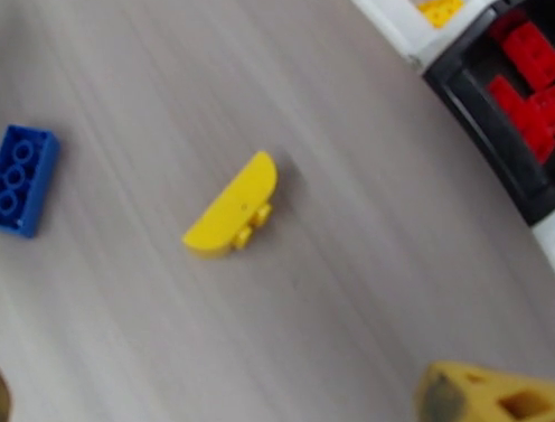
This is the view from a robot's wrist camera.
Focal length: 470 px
more distant of pixel x=544, y=106 / pixel x=502, y=3:
pixel x=544, y=106
depth at pixel x=143, y=271 (centimeters):
25
camera-to-pixel x=75, y=129 distance (centimeters):
27
3D distance between pixel x=75, y=129 and pixel x=143, y=271 (centimeters):
10
depth to pixel x=76, y=25 (centimeters):
29
camera depth of pixel x=290, y=179 (centimeters):
28
pixel x=161, y=103 range from camera (centimeters):
28
